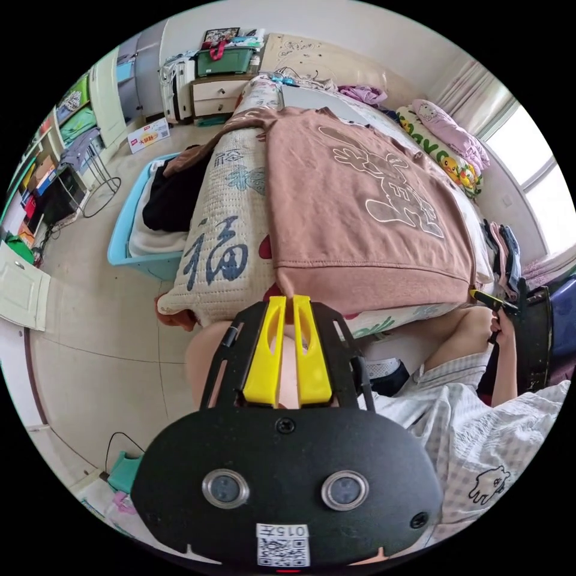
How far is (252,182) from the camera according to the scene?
245 mm

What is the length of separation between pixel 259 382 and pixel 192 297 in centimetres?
18.4

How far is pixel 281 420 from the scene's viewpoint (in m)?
0.05

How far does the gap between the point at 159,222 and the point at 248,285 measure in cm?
48.9

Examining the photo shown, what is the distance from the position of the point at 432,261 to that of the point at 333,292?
0.27 m

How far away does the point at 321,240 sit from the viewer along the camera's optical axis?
21.4 centimetres

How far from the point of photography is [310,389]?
0.207 ft

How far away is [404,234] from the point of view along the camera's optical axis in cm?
26.9

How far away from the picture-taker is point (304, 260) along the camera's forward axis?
19.8cm

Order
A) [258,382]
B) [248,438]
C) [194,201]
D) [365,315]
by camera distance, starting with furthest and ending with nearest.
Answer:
[194,201] > [365,315] > [258,382] > [248,438]

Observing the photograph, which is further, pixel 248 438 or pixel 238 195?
pixel 238 195

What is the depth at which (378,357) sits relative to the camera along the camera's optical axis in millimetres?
444

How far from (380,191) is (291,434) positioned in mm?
427

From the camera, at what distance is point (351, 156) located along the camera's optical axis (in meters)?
0.33

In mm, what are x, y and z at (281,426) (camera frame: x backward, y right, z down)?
(-47, -3, 45)

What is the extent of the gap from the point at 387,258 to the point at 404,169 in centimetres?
47.3

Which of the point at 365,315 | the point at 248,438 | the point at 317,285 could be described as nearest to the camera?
the point at 248,438

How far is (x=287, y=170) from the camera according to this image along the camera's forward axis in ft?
0.83

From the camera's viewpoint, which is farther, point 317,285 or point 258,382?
point 317,285

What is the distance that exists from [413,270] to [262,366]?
0.991 feet

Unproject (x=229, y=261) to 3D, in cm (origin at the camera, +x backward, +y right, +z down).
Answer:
(-19.9, -7.5, -3.9)

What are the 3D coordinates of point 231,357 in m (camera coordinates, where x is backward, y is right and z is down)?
(-0.075, -0.028, 0.031)

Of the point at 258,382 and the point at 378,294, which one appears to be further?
the point at 378,294
